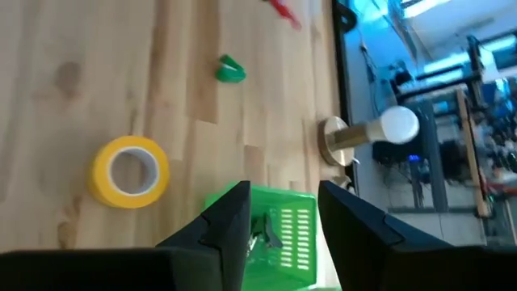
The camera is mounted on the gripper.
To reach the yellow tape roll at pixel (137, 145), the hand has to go left.
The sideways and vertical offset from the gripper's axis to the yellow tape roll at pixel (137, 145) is 121 millimetres left and 25 millimetres down.
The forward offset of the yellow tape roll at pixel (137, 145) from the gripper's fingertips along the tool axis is 117 millimetres.
